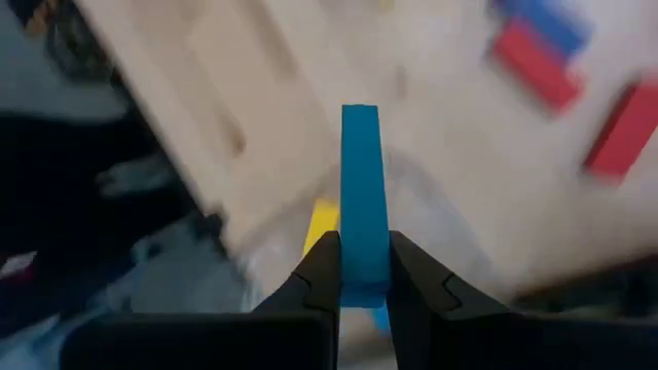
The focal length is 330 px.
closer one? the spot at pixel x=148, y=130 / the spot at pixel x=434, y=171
The spot at pixel x=434, y=171.

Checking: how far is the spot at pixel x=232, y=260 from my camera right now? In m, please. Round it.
Approximately 0.39 m.

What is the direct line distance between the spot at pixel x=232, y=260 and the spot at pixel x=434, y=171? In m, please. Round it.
Approximately 0.25 m.

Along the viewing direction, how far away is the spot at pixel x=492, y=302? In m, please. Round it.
Approximately 0.06 m.

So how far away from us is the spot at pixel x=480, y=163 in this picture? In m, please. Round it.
Approximately 0.29 m.

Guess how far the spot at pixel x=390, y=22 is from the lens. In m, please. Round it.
Approximately 0.28 m.

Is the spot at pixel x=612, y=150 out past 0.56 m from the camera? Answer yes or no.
No.

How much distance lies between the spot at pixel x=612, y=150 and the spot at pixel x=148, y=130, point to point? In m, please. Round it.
Approximately 0.44 m.

